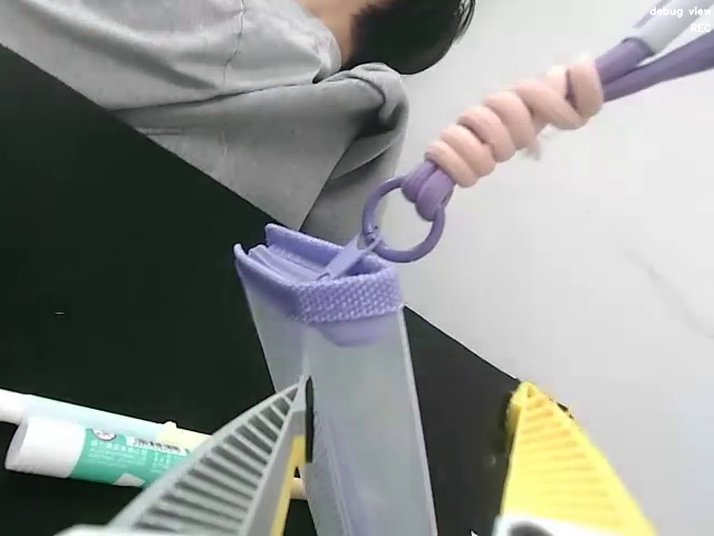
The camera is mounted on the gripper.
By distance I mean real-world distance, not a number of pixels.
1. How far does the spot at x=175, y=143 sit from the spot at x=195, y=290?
Straight-line distance, the spot at x=195, y=290 to the spot at x=175, y=143: 19.3 cm.
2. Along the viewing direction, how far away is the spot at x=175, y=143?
Along the camera's viewing axis, the spot at x=175, y=143 is 47.0 cm out.
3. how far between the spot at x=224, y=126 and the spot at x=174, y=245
Between the spot at x=224, y=126 and the spot at x=174, y=245, the distance is 16.5 cm.
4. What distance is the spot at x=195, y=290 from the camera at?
Measured from the camera, the spot at x=195, y=290 is 33.9 cm away.
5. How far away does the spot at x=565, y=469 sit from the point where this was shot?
Measured from the camera, the spot at x=565, y=469 is 9.1 cm away.
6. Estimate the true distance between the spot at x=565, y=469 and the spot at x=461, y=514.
The distance separating the spot at x=565, y=469 and the spot at x=461, y=514 is roughly 33.6 cm.
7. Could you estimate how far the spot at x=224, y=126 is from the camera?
The spot at x=224, y=126 is at a depth of 47.3 cm.
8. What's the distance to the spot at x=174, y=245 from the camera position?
The spot at x=174, y=245 has a depth from the camera of 35.4 cm.
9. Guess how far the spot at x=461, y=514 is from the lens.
The camera sees the spot at x=461, y=514 at a depth of 38.7 cm.
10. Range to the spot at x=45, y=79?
The camera sees the spot at x=45, y=79 at a depth of 37.0 cm.
